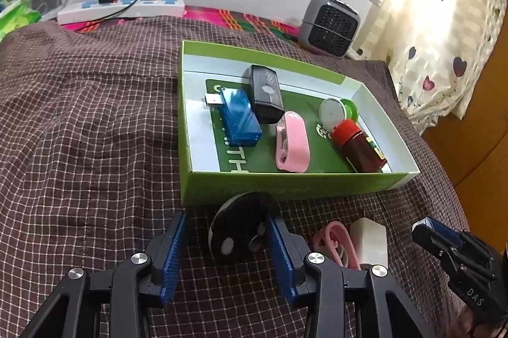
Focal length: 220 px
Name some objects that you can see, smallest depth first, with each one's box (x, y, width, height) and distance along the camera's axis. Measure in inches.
green cardboard box: [178, 41, 241, 165], 4.0 in
black round object: [209, 193, 68, 71], 4.2 in
pink plastic clip: [313, 221, 48, 49], 5.0 in
pink plastic clip: [276, 111, 34, 62], 5.6 in
blue plastic case: [219, 88, 43, 59], 6.0 in
brown bottle: [331, 119, 56, 54], 6.8 in

